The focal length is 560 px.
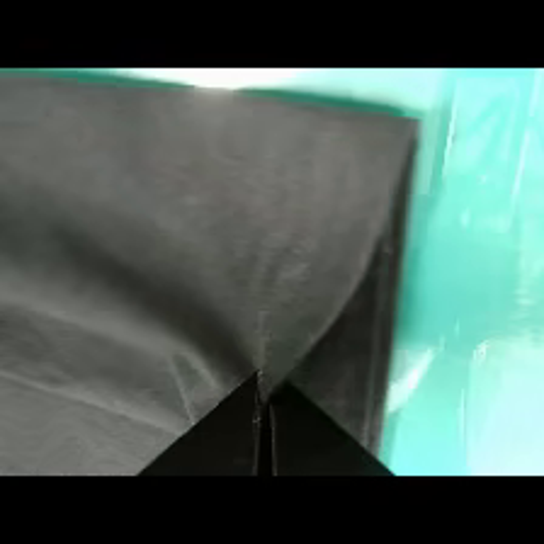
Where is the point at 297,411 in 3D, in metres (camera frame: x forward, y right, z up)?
(0.136, 0.015, -0.027)

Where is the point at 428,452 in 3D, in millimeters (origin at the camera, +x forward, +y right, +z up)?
(191, 66, -51)

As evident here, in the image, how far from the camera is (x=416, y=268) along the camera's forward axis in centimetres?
16.5

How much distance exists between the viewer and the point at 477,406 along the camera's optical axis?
0.584ft

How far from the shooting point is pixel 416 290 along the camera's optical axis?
0.168 meters

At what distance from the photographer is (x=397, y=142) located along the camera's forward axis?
152 mm

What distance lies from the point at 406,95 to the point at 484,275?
0.181ft

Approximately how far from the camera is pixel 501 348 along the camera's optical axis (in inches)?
6.60

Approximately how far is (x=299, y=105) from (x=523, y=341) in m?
0.095

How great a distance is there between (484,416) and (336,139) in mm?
99

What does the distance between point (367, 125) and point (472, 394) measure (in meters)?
0.090

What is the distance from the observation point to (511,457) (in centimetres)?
18.1

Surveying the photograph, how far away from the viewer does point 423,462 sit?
193mm

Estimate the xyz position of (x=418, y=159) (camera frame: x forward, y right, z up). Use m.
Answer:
(0.152, 0.050, 0.039)

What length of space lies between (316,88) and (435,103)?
3.2 cm

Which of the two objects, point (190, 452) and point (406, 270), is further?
point (406, 270)

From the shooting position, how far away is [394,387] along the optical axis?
0.603ft

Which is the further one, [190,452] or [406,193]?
[406,193]

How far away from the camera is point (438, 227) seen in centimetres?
15.8

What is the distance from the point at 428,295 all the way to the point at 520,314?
0.026 metres
